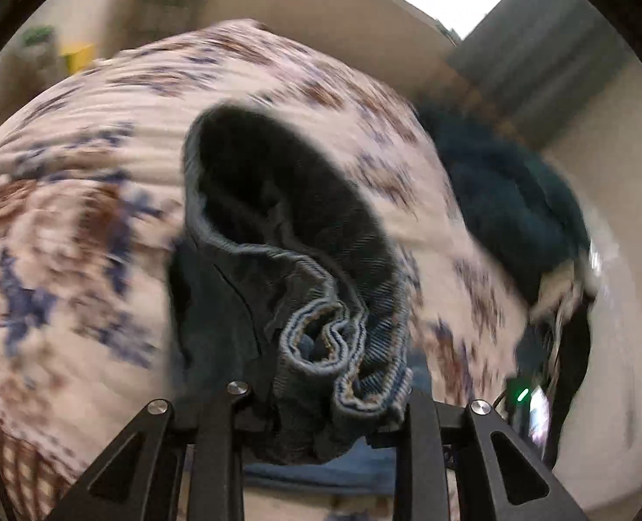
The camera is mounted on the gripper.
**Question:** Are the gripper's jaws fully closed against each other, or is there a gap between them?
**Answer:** There is a gap between them.

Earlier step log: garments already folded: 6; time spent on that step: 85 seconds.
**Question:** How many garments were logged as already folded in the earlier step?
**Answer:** 6 garments

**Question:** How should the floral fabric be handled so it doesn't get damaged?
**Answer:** Gently, without snagging or tearing it.

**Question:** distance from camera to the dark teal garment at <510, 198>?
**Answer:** 25.8 inches

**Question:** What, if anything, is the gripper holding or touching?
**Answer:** It appears to be holding a bunched-up piece of dark denim.

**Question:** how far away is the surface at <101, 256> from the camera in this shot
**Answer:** 8.9 inches

